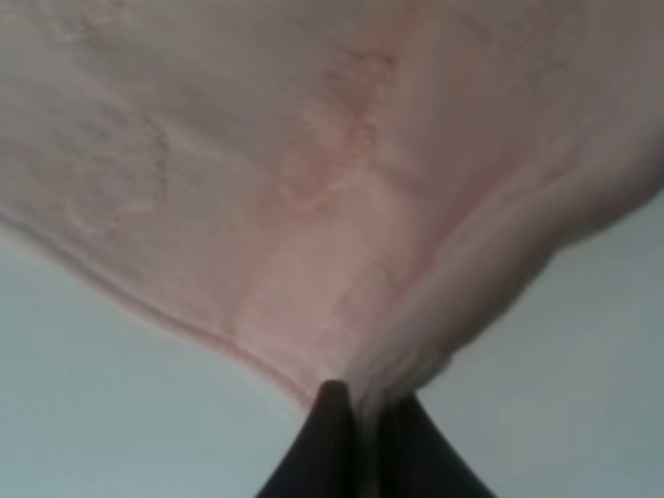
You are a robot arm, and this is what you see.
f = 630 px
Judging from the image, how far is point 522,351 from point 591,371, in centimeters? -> approximately 2.1cm
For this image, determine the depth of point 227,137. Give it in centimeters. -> approximately 18.6cm
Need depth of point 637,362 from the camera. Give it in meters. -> approximately 0.190m
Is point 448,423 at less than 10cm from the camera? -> no
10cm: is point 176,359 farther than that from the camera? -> yes
